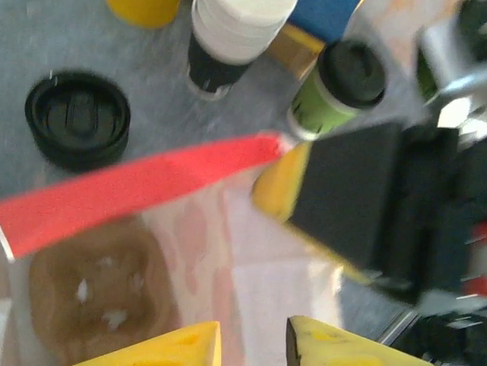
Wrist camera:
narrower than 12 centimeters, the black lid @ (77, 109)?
yes

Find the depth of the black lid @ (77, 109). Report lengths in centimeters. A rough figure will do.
35 centimeters

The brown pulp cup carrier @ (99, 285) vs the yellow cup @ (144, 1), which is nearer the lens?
the brown pulp cup carrier

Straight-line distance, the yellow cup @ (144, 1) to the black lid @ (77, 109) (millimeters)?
170 millimeters

